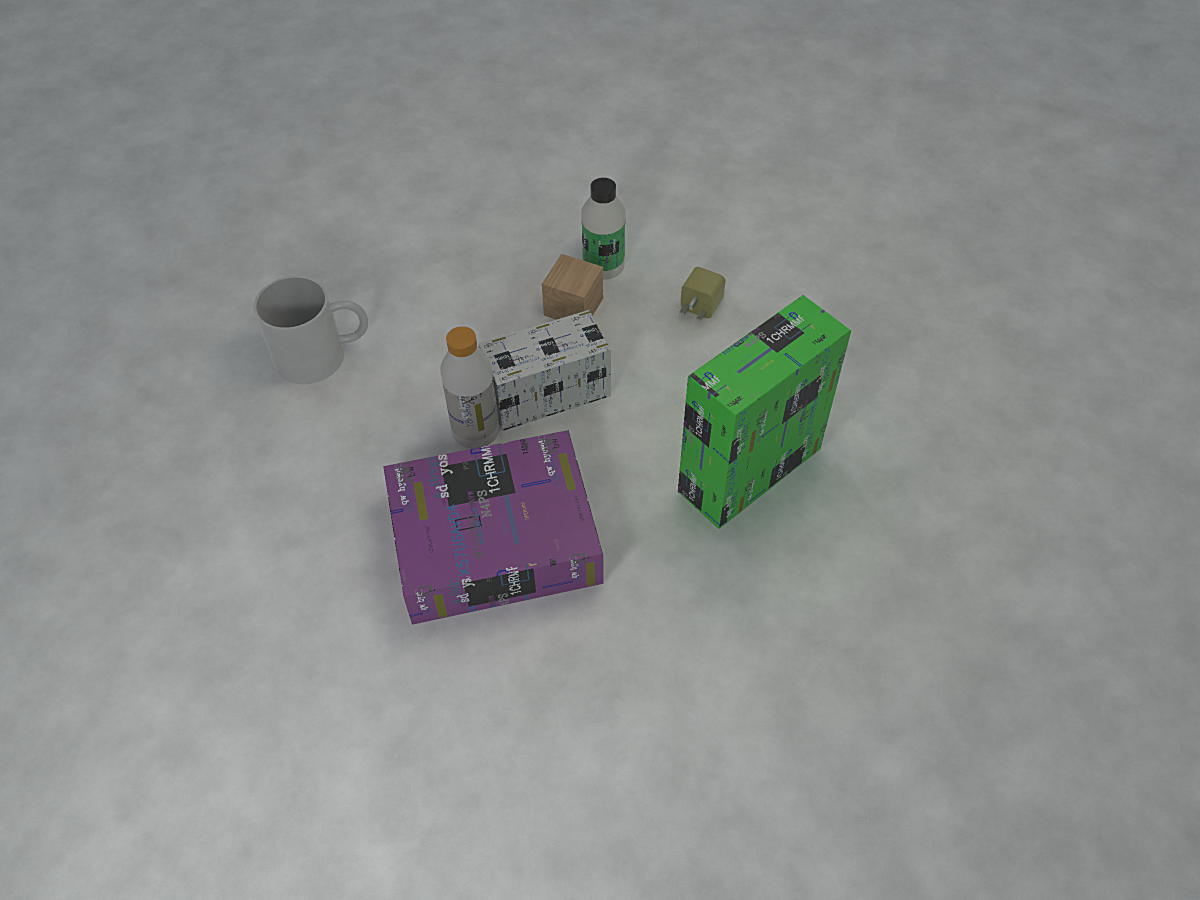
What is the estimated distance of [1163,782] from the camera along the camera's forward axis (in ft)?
3.32

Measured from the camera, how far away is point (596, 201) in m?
1.30

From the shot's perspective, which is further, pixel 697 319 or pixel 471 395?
pixel 697 319

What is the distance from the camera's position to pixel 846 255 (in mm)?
1404

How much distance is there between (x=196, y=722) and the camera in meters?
1.05

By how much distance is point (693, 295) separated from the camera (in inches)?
52.07

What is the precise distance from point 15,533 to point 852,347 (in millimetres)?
941

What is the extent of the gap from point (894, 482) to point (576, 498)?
34.9cm

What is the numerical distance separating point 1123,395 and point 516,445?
27.18 inches

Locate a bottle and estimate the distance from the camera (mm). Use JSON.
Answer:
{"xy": [469, 390], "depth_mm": 1152}

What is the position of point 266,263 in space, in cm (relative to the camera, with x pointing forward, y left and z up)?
(140.3, 41.7, 23.3)

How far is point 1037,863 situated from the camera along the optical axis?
3.185 feet

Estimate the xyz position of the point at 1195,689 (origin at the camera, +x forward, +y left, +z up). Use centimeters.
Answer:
(106.3, -56.4, -22.7)

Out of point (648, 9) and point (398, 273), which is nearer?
point (398, 273)

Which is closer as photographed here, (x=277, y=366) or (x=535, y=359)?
(x=535, y=359)

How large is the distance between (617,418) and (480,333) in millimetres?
206

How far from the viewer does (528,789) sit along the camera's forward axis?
3.319 feet

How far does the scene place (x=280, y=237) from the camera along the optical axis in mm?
1430
